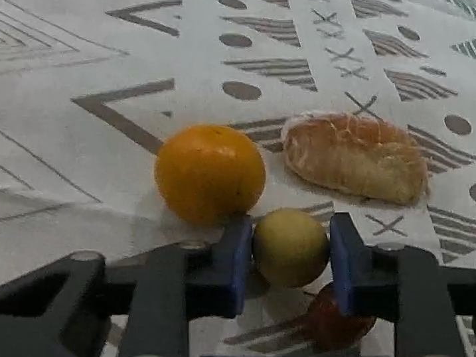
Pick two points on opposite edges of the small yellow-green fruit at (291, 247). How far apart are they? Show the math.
Actual span ≈ 2.3 cm
Edge pixels: (291, 208), (291, 288)
Span in pixels = 288 − 208 = 80 px
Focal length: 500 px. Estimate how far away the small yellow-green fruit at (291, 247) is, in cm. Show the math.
Distance = focal length × actual span ÷ span in pixels = 500 × 2.3 ÷ 80 = 14.4 cm
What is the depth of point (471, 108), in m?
0.285
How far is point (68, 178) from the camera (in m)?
0.169
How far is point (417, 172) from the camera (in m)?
0.216
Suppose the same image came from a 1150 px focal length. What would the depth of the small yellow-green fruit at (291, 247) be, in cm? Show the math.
Distance = focal length × actual span ÷ span in pixels = 1150 × 2.3 ÷ 80 = 33.1 cm
